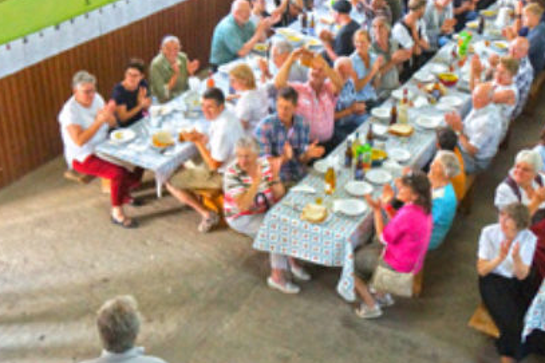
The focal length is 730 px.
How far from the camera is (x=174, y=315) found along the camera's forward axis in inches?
245

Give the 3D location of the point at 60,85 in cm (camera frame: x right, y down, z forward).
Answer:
(-239, -109, 834)

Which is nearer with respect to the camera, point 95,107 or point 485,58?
point 95,107

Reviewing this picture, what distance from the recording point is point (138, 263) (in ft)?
22.4

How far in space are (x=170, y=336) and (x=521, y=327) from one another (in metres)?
2.77

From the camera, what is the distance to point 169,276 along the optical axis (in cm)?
667

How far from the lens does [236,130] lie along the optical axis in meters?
6.81

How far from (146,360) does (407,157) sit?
3908mm

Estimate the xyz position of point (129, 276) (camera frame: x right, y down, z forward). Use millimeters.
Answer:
(-1291, 858, 6670)

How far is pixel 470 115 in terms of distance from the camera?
7244mm

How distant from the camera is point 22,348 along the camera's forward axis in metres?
5.89

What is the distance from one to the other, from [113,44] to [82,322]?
401 centimetres

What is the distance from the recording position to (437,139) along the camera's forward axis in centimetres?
700

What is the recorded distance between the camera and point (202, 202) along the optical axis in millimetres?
7412

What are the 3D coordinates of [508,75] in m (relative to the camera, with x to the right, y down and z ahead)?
(2.47, -1.11, 7.51)

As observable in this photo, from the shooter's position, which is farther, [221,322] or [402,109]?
[402,109]

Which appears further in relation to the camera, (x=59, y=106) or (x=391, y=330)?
(x=59, y=106)

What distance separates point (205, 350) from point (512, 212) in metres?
2.62

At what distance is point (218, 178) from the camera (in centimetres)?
708

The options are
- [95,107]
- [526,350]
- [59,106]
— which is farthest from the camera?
[59,106]

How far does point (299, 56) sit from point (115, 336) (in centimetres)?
489

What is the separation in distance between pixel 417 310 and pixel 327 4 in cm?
562

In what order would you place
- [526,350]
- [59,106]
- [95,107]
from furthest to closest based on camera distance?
[59,106] > [95,107] > [526,350]
